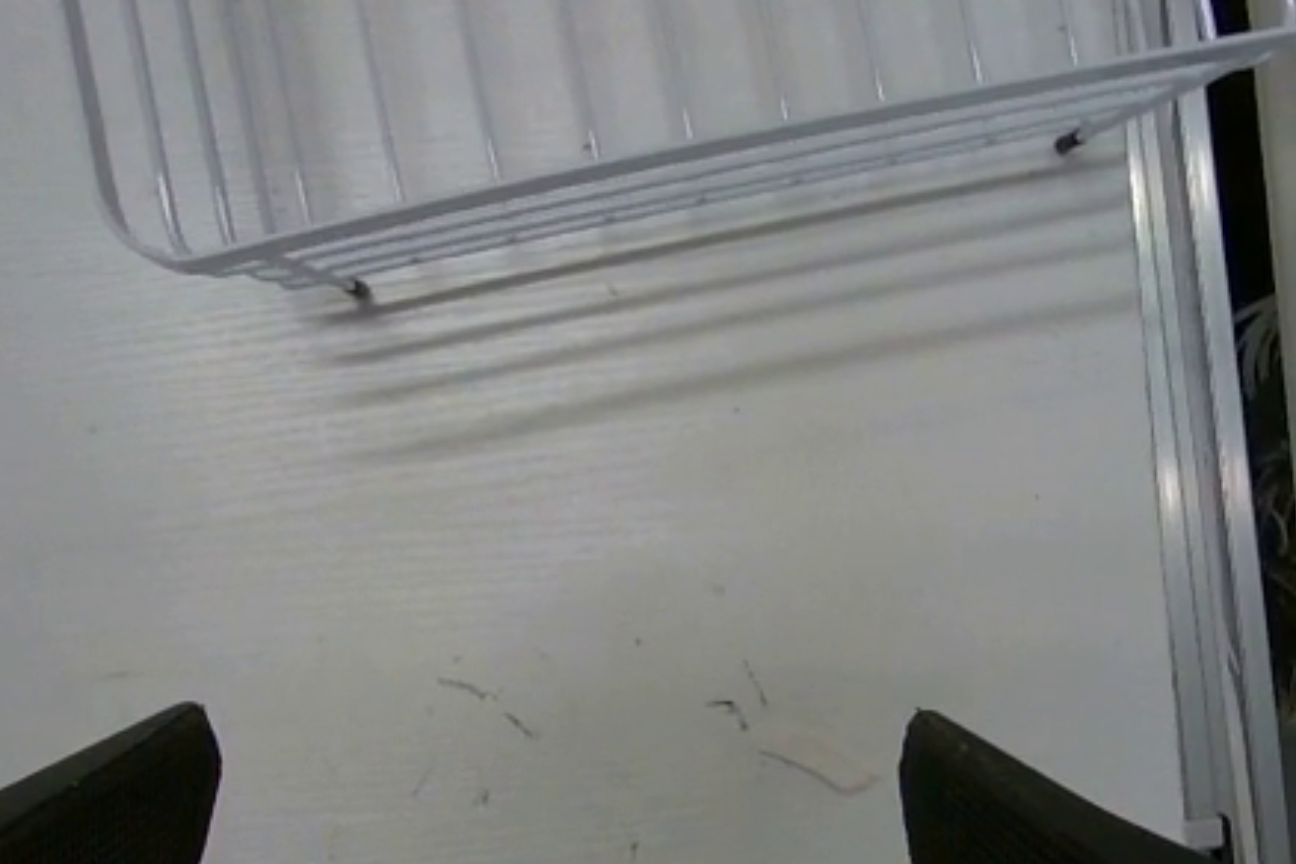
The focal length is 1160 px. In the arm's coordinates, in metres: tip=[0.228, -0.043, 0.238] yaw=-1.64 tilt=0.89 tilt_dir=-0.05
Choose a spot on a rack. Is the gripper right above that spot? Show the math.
Rack: at (353, 78)
Going straight down, the gripper lands at: (604, 659)
Offset right in the image ≈ -0.082 m
Offset up in the image ≈ 0.190 m
Image right, in the arm's axes = (cos(yaw), sin(yaw)) = (cos(-1.64), sin(-1.64)) = (-0.069, -0.998)
Image up, in the arm's axes = (-sin(yaw), cos(yaw)) = (0.998, -0.069)
Move = offset right × image right + offset up × image up = -0.082 × (-0.069, -0.998) + 0.190 × (0.998, -0.069) = (0.195, 0.069) m
Target = tip + move = (0.228, -0.043) + (0.195, 0.069) = (0.423, 0.026) m
Distance to move = √(0.195² + 0.069²) = 0.207 m
Lined up (within 0.02 m)? 0.207 ≥ 0.02, so no
